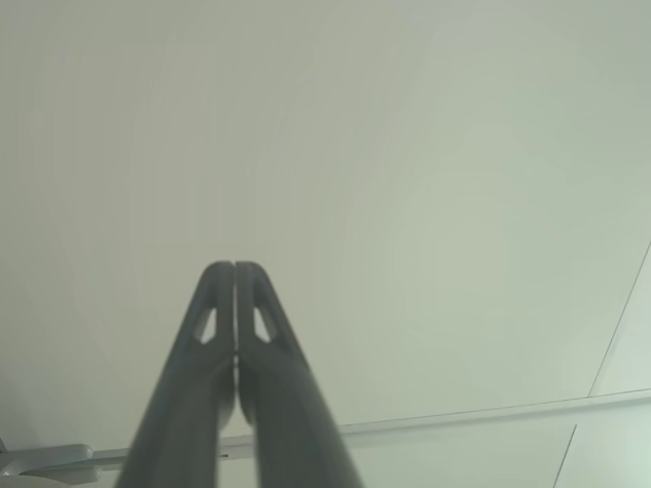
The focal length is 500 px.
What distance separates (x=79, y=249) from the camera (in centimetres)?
70.4

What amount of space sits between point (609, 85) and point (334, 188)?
0.389 metres

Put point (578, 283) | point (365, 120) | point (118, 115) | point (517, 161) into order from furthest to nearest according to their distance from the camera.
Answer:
point (578, 283)
point (517, 161)
point (365, 120)
point (118, 115)

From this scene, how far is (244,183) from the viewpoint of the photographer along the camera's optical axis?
0.704 meters

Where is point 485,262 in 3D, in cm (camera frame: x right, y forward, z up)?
(25.3, 85.2, -3.0)

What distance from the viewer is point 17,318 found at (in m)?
0.743

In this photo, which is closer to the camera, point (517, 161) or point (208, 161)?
point (208, 161)

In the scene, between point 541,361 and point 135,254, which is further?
point 541,361

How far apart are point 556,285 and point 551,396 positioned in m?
0.279

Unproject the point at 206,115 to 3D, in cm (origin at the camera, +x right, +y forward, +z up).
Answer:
(-15.5, 64.4, 16.9)

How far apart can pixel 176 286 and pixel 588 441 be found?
0.938 metres

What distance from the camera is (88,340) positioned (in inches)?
31.28

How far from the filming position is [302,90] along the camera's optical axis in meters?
0.654

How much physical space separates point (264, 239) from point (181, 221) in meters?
0.129

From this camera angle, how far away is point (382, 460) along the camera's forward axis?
3.556 feet

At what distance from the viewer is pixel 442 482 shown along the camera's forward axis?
1154mm

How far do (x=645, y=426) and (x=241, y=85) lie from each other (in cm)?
109.9

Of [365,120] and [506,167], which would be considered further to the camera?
[506,167]

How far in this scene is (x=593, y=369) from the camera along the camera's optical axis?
1029 millimetres

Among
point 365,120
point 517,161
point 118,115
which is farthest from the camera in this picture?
point 517,161

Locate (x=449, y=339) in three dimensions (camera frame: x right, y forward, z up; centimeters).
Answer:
(21.6, 93.2, -16.9)

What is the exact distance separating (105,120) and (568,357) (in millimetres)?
901

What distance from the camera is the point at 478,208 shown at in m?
0.797
